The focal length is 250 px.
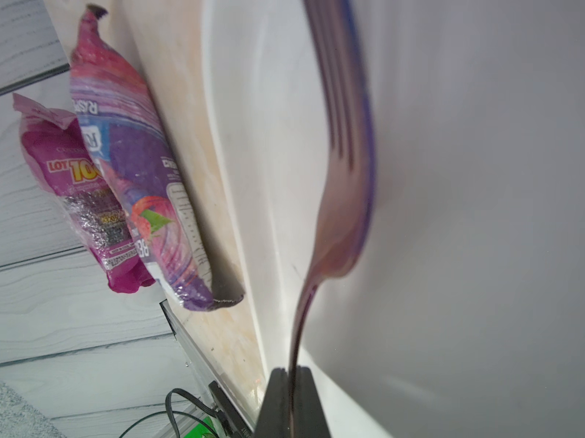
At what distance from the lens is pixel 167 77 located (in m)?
0.106

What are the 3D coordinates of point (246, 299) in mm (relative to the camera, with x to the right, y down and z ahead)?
(-24, 40, 130)

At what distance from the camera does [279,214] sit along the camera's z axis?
79 mm

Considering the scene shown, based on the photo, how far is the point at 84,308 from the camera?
37.6 centimetres

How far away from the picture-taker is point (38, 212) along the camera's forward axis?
0.324 m

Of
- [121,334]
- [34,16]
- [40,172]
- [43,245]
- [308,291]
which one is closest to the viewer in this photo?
[308,291]

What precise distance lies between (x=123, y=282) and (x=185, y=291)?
0.168 metres

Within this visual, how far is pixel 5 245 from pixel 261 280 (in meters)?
0.406

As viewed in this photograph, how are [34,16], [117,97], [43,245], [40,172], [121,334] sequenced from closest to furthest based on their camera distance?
[117,97], [40,172], [34,16], [43,245], [121,334]

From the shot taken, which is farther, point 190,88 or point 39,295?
point 39,295

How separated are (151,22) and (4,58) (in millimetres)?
333

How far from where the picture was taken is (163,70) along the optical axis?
0.348 ft

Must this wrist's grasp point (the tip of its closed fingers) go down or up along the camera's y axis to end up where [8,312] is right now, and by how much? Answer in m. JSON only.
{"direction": "down", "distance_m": 0.063}

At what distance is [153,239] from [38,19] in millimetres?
357

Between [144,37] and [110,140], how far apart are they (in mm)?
44

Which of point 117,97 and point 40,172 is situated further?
point 40,172

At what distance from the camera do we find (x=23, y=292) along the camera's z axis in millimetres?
332

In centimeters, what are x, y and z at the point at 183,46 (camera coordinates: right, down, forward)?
(-3.8, -5.6, 8.7)

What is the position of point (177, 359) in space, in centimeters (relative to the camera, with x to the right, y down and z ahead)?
(-22.7, 26.0, 48.4)

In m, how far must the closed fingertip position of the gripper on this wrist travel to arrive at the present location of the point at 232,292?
0.063

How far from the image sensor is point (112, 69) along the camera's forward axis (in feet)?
0.359

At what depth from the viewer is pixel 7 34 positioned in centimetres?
27.8

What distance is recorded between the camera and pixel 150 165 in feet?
0.384

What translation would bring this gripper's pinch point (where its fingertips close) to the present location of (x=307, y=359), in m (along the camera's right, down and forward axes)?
(0.000, 0.001, 0.007)

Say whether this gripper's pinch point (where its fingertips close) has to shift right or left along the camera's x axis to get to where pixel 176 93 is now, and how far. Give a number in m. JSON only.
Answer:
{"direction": "left", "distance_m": 0.055}

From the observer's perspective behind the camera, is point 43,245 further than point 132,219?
Yes
